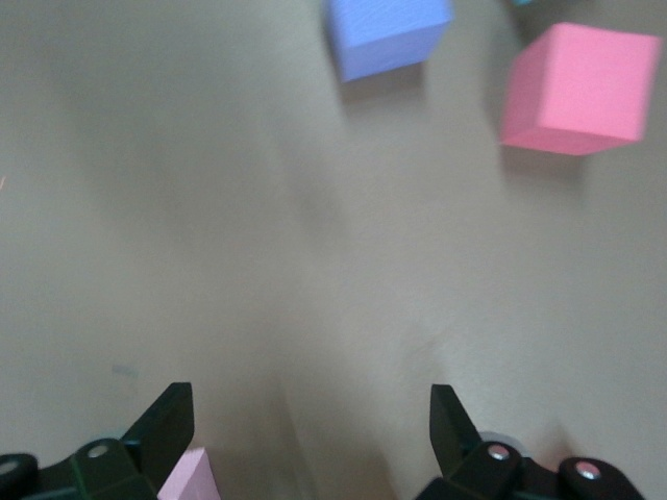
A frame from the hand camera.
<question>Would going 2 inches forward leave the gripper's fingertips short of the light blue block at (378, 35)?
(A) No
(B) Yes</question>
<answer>(B)</answer>
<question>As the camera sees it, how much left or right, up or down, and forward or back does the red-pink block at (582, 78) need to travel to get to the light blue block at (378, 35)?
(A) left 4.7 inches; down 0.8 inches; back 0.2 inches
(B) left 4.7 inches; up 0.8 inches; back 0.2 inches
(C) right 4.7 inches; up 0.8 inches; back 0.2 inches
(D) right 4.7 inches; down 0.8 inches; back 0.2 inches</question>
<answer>(B)</answer>
